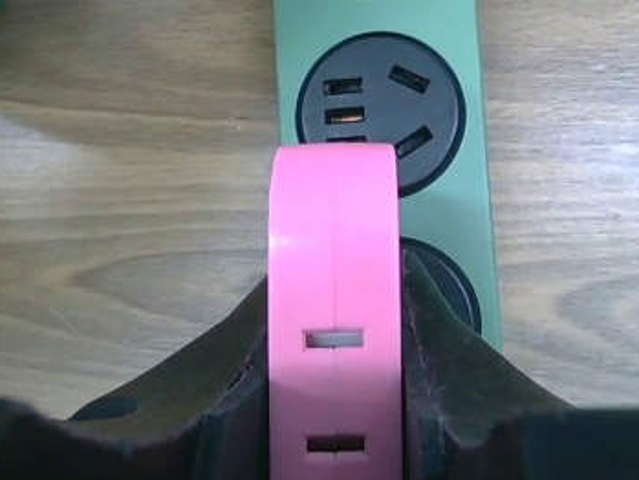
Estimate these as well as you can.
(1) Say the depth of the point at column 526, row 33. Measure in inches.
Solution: Estimated at 6.9 inches.
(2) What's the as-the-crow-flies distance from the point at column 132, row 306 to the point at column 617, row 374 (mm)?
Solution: They're about 123 millimeters apart.
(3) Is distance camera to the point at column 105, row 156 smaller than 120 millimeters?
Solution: No.
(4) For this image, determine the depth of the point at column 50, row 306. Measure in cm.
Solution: Estimated at 19.9 centimeters.
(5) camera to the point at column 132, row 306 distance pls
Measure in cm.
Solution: 19.5 centimeters.
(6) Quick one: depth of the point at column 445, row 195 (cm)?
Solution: It's 15.1 centimeters away.
